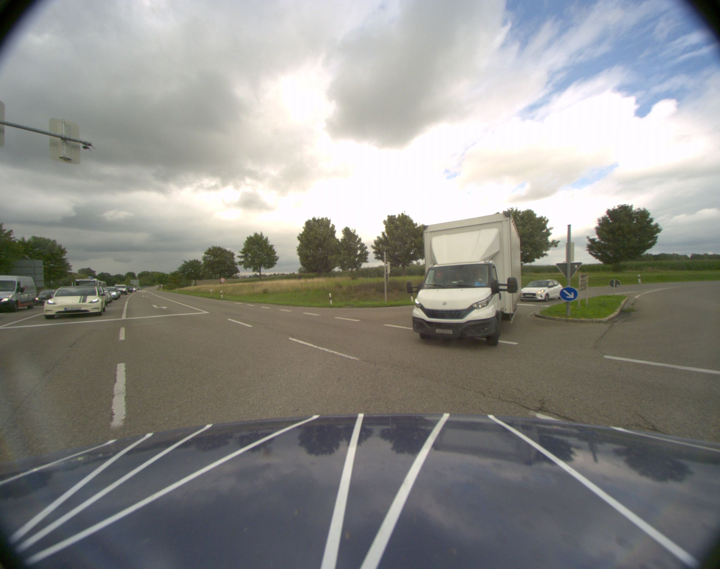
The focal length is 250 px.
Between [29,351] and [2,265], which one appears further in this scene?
[2,265]

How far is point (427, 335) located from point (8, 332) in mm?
15393

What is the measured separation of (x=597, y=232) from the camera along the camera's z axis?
43505 mm

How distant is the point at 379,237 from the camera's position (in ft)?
115

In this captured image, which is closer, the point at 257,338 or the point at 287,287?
the point at 257,338

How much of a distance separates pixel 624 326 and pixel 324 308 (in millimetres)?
14989

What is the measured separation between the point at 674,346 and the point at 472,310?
5.39 meters

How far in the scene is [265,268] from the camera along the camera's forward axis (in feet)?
148

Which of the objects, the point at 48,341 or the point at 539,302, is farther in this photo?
the point at 539,302

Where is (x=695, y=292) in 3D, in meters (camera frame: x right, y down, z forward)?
(28.30, 0.43, 21.41)

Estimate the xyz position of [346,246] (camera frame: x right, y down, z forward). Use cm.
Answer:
(-160, -442, 2765)

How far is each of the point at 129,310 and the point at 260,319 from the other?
1214 centimetres

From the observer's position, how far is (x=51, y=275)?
150 feet

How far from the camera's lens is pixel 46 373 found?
16.2 ft

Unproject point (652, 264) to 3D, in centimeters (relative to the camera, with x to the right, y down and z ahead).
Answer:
(5597, -428, 4868)

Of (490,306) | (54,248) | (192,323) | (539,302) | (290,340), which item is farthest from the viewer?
(54,248)

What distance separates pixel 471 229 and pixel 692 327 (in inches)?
344

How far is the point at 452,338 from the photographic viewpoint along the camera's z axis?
617cm

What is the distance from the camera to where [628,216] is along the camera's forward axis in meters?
39.0

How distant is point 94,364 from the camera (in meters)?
5.44

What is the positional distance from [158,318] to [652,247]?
60.4m

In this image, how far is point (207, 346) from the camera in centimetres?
699

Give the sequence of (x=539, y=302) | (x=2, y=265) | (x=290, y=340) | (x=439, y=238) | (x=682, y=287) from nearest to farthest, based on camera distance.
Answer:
(x=290, y=340) → (x=439, y=238) → (x=539, y=302) → (x=682, y=287) → (x=2, y=265)
